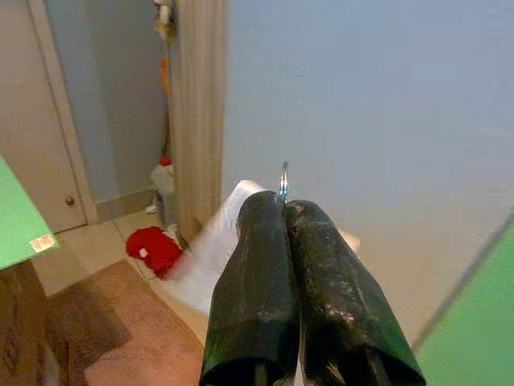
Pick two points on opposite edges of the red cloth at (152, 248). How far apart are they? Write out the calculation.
Actual size ≈ 11.4 cm
Opposite edges: (143, 262), (164, 234)
Apparent size = √((164 - 143)² + (262 - 234)²) = 35 px
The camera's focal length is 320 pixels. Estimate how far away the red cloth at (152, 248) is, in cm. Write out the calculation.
Distance from the camera = focal length · actual size / apparent size = 320 · 11.4 / 35 = 104.2 cm
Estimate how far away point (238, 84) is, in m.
0.375
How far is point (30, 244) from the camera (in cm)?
42.3
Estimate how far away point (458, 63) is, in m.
0.185
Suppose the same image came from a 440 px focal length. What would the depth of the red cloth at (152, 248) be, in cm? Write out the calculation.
Distance from the camera = focal length · actual size / apparent size = 440 · 11.4 / 35 = 143.3 cm
